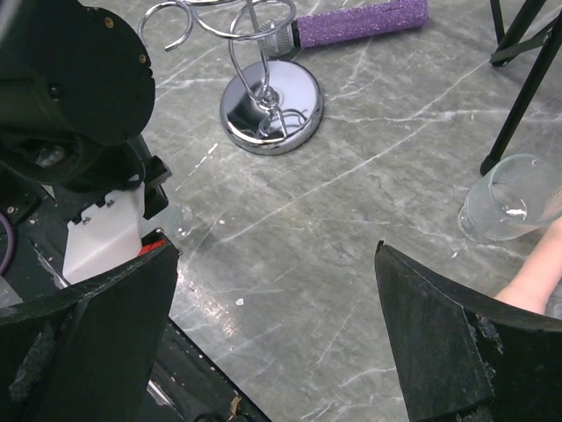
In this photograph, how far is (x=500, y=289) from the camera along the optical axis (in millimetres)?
388

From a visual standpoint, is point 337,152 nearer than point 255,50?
Yes

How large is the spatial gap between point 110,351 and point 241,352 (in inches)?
13.47

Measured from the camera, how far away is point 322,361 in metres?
0.39

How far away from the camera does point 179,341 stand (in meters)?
0.42

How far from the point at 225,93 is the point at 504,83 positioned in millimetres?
382

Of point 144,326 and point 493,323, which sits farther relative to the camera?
point 144,326

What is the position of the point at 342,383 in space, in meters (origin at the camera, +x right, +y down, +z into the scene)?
(0.061, 0.196, 0.385)

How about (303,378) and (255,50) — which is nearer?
(303,378)

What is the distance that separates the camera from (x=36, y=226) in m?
0.50

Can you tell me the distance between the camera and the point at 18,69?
123mm

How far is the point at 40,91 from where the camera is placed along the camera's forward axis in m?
0.13

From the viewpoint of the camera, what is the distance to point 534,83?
33.4 centimetres

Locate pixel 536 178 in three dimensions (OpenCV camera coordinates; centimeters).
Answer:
(25.9, -3.1, 35.6)

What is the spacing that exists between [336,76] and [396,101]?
9.3cm

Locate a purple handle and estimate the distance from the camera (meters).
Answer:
[360, 21], 0.481 meters

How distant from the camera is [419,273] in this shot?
4.15 inches

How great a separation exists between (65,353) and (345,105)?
462mm
